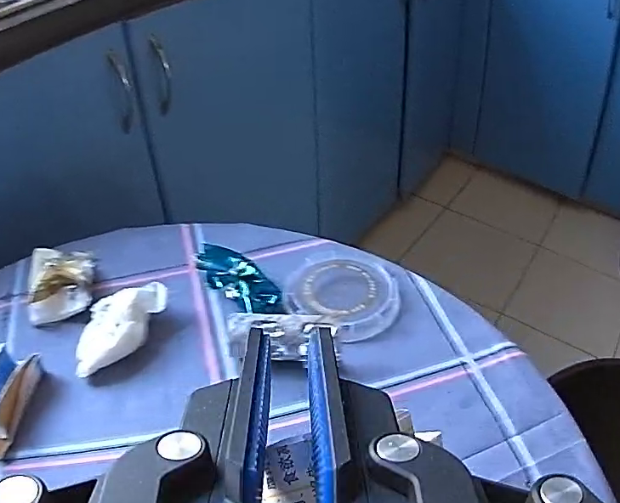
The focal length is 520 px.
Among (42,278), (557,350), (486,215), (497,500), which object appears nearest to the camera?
(497,500)

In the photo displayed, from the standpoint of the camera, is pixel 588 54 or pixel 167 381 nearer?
pixel 167 381

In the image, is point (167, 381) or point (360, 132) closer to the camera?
point (167, 381)

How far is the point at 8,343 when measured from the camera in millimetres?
368

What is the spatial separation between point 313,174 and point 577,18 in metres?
0.840

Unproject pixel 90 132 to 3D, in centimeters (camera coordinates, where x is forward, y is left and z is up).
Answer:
(59.3, 26.9, 14.4)

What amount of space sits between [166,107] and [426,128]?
36.67 inches

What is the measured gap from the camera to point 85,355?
0.346m

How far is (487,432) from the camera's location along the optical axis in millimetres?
311

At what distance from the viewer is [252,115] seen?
83.2 centimetres

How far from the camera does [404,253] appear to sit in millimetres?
1347

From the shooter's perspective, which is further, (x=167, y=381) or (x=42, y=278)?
(x=42, y=278)

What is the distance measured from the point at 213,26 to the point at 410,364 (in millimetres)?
552

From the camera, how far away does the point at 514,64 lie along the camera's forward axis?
1.352 m

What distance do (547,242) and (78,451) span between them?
1.346 meters

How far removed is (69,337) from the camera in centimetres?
37.6

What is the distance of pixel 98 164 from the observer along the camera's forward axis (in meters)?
0.624

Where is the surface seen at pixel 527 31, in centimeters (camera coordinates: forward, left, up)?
(126.7, -60.7, 59.9)

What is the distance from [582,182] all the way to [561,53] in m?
0.394

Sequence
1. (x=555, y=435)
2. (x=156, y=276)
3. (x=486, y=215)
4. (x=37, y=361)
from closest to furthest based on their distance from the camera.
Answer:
(x=555, y=435)
(x=37, y=361)
(x=156, y=276)
(x=486, y=215)

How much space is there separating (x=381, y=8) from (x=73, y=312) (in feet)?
2.976

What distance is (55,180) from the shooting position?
578 mm

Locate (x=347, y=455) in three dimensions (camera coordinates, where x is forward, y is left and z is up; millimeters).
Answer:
(78, -6, -32)
